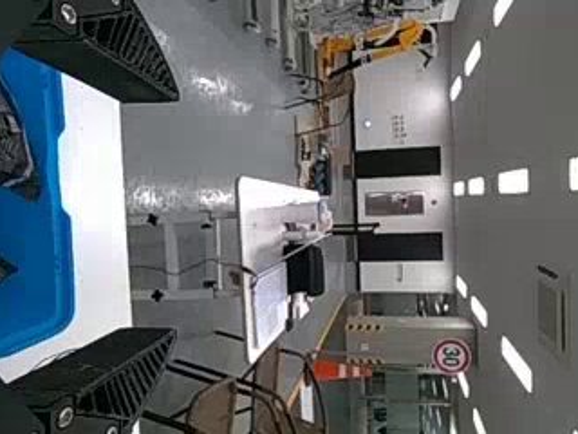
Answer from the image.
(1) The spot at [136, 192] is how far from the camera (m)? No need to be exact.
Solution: About 1.91m.
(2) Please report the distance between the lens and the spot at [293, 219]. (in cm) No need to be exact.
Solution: That's 162cm.
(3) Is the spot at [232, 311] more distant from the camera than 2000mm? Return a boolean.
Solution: true
